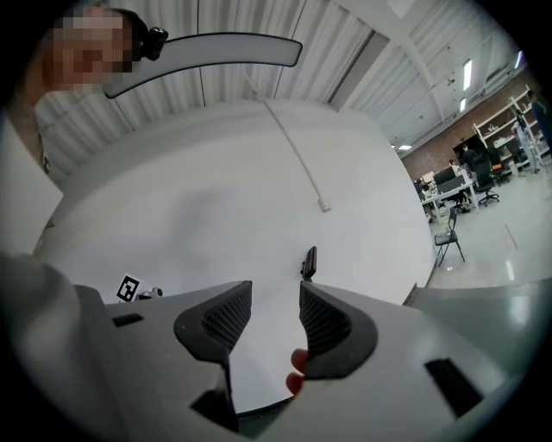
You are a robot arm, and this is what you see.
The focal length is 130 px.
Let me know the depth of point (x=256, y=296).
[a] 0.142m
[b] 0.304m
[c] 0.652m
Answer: [c] 0.652m
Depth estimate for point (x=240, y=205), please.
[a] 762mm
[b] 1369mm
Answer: [a] 762mm
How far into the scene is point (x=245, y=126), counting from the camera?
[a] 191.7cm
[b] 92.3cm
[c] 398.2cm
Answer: [b] 92.3cm
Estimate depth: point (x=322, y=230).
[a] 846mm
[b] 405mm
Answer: [a] 846mm
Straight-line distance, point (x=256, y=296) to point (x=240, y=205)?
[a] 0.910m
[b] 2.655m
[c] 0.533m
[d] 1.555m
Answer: [c] 0.533m
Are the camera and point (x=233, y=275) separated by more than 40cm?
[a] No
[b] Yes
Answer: [b] Yes
